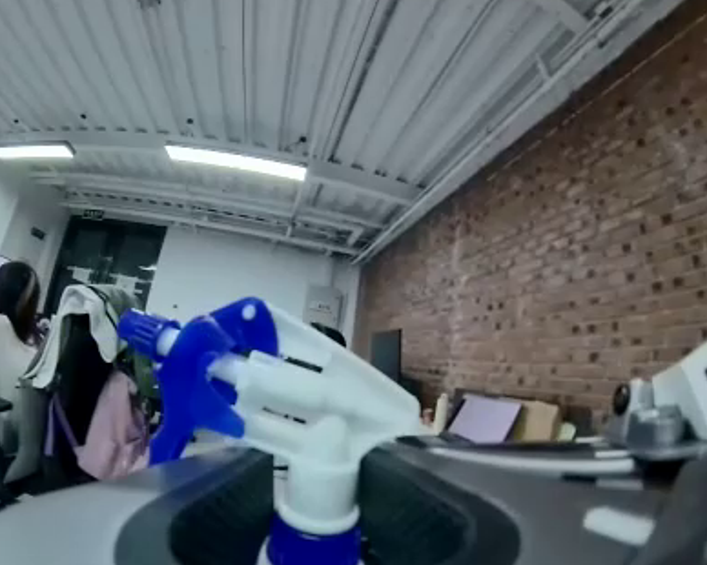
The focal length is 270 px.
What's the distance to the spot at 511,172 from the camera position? 5.1 ft.
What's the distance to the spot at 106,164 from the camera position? 7.0 ft.
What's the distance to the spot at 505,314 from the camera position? 4.6 ft.
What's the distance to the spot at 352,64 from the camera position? 4.9 ft.
